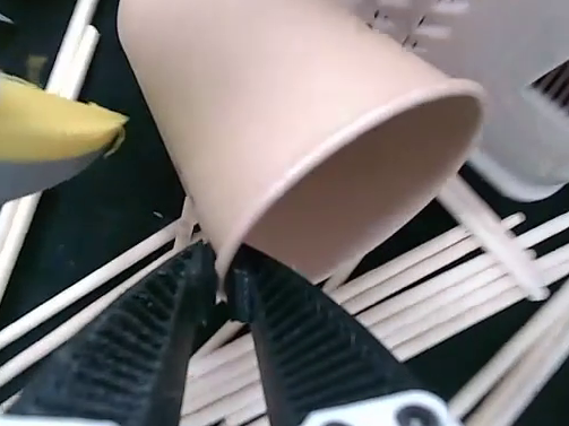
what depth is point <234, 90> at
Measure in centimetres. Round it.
11
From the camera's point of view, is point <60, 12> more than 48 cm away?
nope
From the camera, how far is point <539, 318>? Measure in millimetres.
208
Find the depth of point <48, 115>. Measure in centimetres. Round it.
11
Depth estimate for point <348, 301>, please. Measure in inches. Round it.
8
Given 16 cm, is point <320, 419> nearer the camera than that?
yep
